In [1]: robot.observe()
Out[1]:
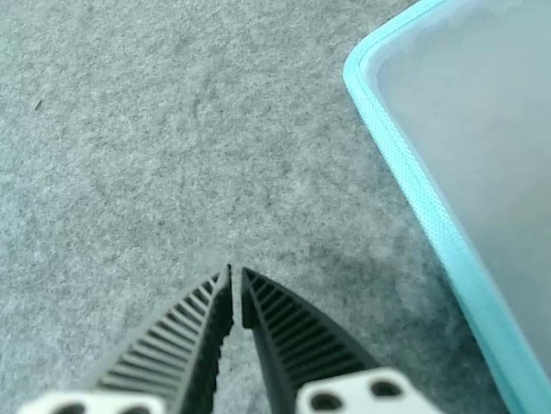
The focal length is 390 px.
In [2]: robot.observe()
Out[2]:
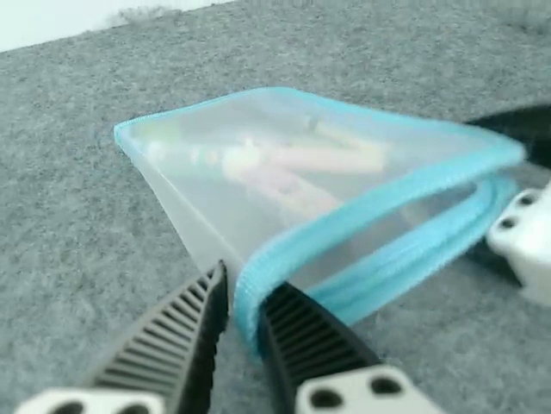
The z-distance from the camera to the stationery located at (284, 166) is 21.5 cm.
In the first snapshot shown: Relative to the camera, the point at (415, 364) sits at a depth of 13.8 cm.
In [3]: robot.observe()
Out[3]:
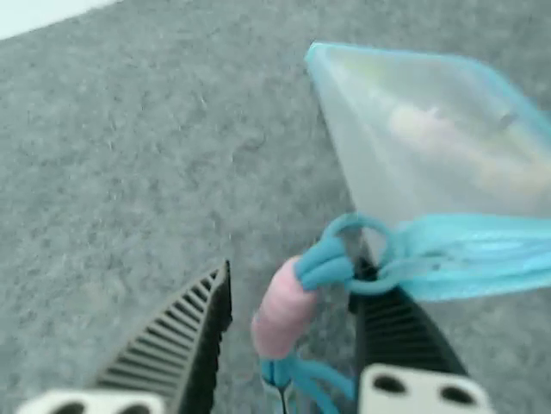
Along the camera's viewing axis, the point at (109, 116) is 28.1 cm out.
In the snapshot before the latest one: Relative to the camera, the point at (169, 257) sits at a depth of 22.2 cm.
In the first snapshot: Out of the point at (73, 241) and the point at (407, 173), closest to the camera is the point at (407, 173).
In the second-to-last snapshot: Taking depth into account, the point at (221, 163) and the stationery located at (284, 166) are 3.7 cm apart.
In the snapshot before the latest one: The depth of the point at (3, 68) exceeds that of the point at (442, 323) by 16.0 cm.
